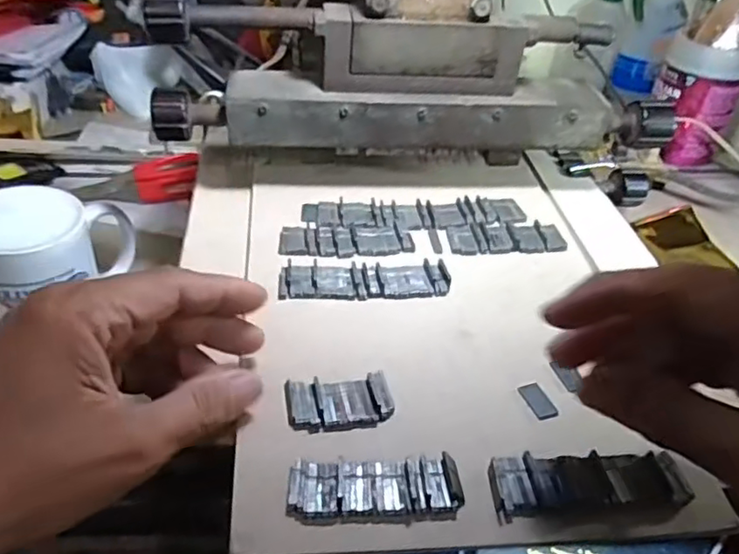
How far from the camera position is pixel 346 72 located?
39.1 cm

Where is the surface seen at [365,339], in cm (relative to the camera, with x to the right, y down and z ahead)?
(-0.2, 3.3, 31.7)

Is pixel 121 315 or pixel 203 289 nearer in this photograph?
pixel 121 315

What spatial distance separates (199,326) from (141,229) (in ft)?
1.085

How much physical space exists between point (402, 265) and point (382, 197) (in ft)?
0.243

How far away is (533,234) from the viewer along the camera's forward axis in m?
0.400

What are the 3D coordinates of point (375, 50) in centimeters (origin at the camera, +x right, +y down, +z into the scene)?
(0.3, -13.5, 37.8)

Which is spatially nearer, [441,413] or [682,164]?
[441,413]

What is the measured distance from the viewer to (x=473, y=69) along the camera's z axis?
1.302 feet

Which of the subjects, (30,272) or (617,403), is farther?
(30,272)

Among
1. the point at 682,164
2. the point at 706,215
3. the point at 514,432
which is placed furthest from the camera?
the point at 682,164

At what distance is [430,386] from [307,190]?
0.611 ft

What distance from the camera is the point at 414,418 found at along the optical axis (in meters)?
0.280

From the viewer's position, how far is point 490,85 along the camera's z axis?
407 millimetres

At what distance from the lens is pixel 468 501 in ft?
0.820

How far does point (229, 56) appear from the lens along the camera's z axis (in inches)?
27.79

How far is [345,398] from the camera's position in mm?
281

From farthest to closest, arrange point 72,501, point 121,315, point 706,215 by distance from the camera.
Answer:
point 706,215 > point 121,315 > point 72,501

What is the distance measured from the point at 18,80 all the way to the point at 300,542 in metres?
0.602

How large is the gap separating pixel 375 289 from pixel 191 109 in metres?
0.164

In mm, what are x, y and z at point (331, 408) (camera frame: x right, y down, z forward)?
(-17, 60, 275)

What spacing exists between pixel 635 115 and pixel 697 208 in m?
0.293

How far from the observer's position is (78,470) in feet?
0.654
